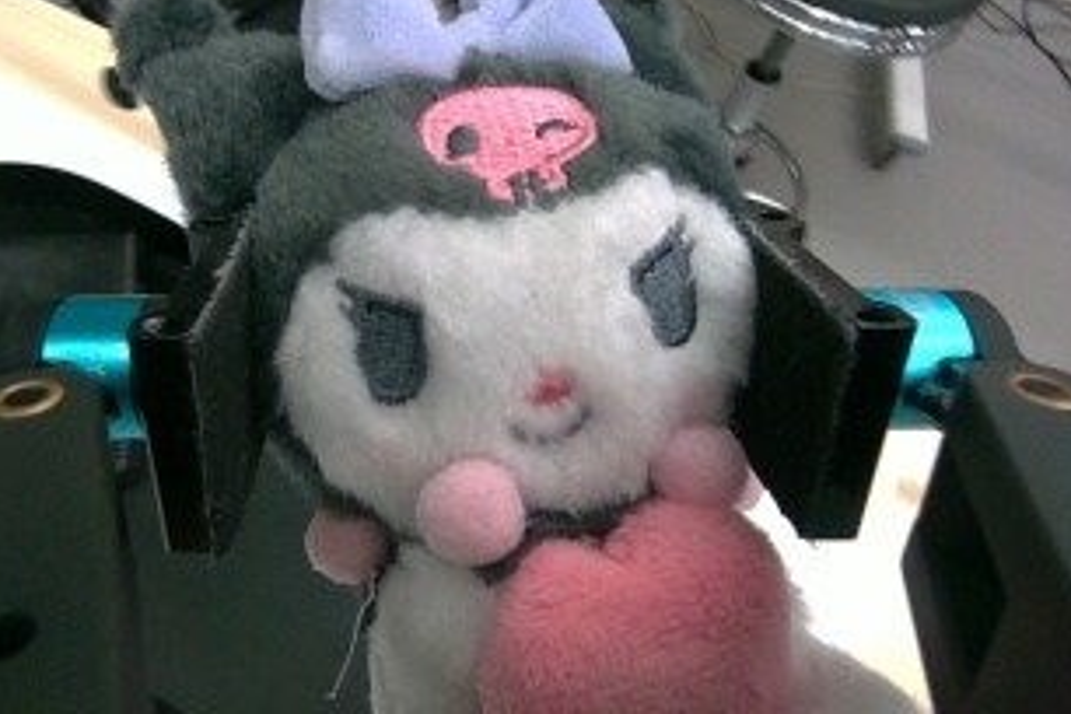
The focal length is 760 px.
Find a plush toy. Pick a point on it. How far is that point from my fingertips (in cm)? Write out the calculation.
Where the fingertips would meet: at (486, 337), depth ≈ 11.2 cm
Plush toy: at (470, 162), depth ≈ 8.9 cm
Ahead = object depth - fingertip depth = 8.9 - 11.2 = -2.3 cm
Right of the fingertips ≈ -0.4 cm
Down from the fingertips ≈ -2.2 cm
Distance = √(ahead² + right² + down²) = √((-2.3)² + (-0.4)² + (-2.2)²) = 3.2 cm
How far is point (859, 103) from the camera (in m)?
1.514
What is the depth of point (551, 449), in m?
0.084
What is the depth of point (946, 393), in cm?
7.9
